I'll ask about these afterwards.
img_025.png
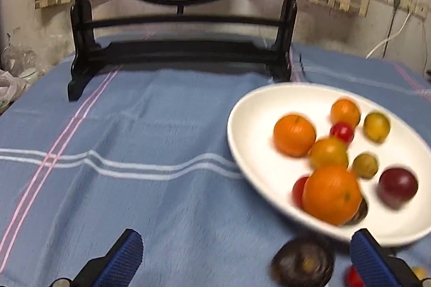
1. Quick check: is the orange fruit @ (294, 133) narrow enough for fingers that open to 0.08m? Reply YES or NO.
YES
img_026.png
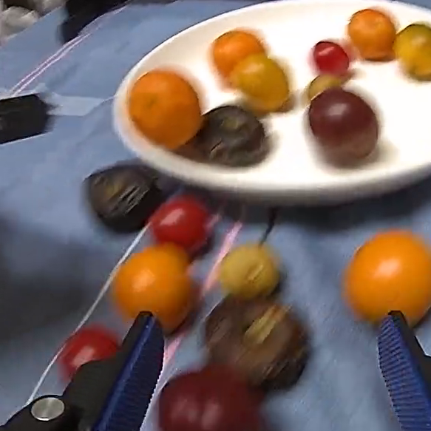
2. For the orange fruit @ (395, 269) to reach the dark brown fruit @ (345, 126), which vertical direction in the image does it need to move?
up
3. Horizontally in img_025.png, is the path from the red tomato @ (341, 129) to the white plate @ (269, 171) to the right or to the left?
left
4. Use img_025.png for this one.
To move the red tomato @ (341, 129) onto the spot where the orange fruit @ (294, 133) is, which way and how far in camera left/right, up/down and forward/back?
left by 0.061m, down by 0.009m, back by 0.031m
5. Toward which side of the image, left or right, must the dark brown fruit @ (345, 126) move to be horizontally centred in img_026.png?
left
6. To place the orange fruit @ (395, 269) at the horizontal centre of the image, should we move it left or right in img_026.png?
left
